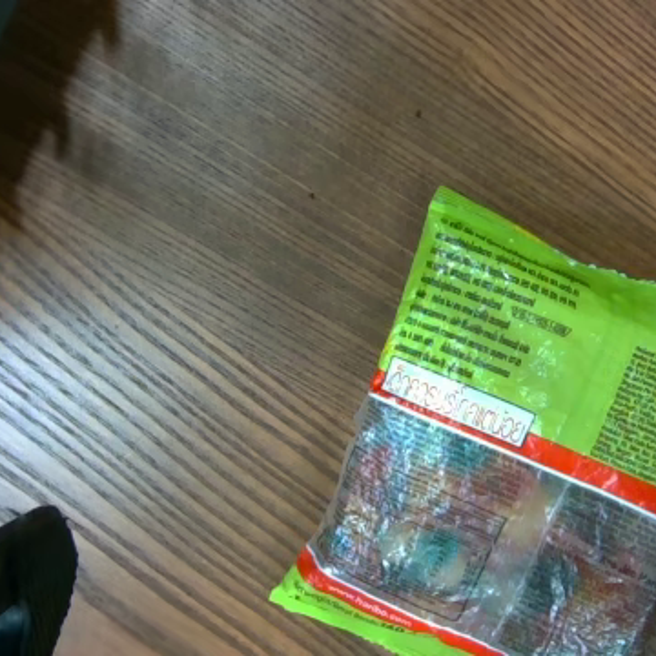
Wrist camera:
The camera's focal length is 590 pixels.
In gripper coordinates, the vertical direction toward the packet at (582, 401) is down.
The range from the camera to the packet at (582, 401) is 188 mm.
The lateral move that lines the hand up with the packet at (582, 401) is 67 mm right.
